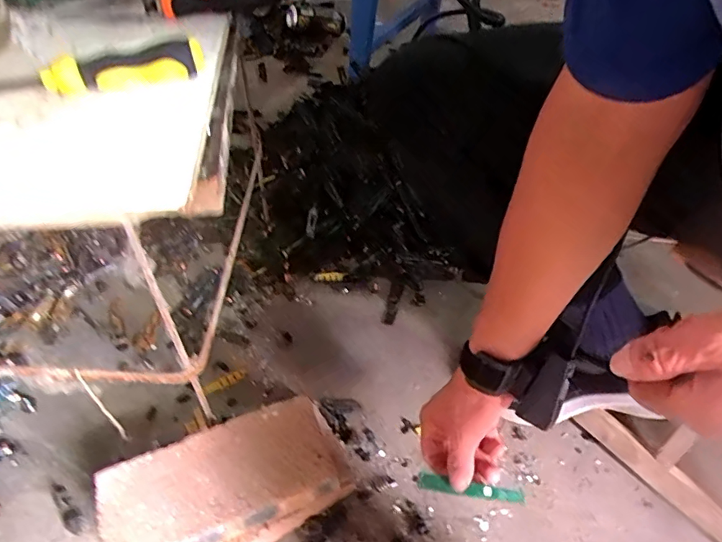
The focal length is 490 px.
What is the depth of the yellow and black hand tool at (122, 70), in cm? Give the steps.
Opposite edges: (39, 80), (203, 57)
True size across the line of sight ~ 10.1 cm
Size in pixels = sqrt((203 - 39)**2 + (80 - 57)**2) = 166 px
Depth = focal length * true size / size in pixels = 490 * 10.1 / 166 = 29.8 cm
